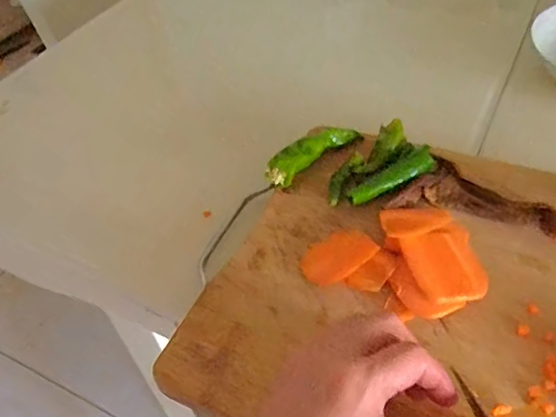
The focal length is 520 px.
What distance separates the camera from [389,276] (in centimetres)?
31.9

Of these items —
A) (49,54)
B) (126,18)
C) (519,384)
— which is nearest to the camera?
(519,384)

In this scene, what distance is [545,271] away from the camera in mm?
319

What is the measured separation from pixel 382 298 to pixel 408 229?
0.170 feet

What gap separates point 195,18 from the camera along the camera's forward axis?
77.0cm

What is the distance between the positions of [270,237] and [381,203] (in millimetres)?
81

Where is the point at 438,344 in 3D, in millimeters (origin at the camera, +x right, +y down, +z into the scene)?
(91, 77, 294)

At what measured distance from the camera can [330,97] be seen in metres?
0.90

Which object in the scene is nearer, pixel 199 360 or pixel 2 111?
pixel 199 360

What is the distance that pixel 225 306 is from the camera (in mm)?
320

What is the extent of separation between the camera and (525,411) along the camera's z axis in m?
0.26

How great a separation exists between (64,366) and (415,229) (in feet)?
4.25

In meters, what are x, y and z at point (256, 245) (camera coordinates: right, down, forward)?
(-0.015, 0.025, 0.353)

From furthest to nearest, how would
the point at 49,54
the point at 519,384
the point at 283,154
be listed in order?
the point at 49,54 → the point at 283,154 → the point at 519,384

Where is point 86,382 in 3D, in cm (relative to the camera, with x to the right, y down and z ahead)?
(-50.7, 46.0, 136.6)

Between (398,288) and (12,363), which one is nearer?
(398,288)

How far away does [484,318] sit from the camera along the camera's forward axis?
11.88 inches

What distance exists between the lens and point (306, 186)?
1.287ft

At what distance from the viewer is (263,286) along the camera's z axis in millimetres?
329

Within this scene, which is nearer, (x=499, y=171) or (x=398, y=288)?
(x=398, y=288)

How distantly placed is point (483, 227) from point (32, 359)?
1375 mm

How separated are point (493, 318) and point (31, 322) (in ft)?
4.44
